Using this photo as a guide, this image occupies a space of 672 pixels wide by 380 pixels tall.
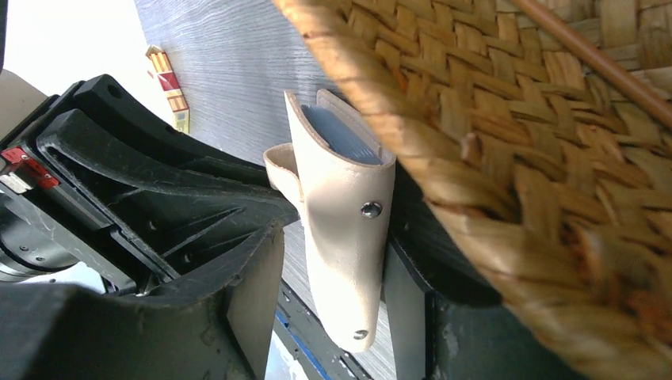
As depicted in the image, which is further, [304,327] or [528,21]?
[304,327]

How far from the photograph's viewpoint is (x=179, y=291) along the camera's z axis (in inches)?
2.84

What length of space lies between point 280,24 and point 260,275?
0.13 m

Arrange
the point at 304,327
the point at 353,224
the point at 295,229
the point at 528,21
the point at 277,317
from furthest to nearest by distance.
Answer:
the point at 277,317
the point at 304,327
the point at 295,229
the point at 353,224
the point at 528,21

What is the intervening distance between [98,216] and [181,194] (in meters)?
0.04

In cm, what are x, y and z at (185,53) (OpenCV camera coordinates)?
(-15.9, -14.4, 35.6)

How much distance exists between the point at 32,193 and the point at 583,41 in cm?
19.1

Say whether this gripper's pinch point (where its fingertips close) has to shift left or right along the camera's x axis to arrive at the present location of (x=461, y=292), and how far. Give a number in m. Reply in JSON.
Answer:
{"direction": "right", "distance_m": 0.030}

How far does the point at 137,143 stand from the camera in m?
0.17

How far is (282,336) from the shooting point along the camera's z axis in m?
0.38

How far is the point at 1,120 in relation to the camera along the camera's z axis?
141 millimetres

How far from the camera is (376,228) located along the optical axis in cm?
12.1

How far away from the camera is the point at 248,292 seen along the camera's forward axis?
0.09 m

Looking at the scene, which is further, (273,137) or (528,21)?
(273,137)

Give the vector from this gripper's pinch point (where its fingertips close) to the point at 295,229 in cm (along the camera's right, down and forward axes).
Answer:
(-2.8, 1.2, 10.4)

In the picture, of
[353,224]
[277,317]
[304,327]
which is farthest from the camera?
[277,317]

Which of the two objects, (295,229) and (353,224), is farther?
(295,229)

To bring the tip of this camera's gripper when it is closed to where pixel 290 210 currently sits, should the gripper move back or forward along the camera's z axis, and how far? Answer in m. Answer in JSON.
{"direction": "forward", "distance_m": 0.045}

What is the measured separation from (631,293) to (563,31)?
5.8 centimetres

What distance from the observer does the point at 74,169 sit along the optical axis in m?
0.14

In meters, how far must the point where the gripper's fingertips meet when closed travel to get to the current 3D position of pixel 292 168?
0.03

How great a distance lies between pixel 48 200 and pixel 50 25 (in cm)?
56.3

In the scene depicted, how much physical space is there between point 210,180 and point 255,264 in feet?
0.30

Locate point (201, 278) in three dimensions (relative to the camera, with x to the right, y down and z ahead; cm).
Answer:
(-3.4, 2.2, 8.5)

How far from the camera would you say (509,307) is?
4.4 centimetres

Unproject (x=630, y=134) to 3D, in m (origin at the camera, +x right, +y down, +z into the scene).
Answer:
(0.054, -0.011, 0.062)

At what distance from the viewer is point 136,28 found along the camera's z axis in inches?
22.80
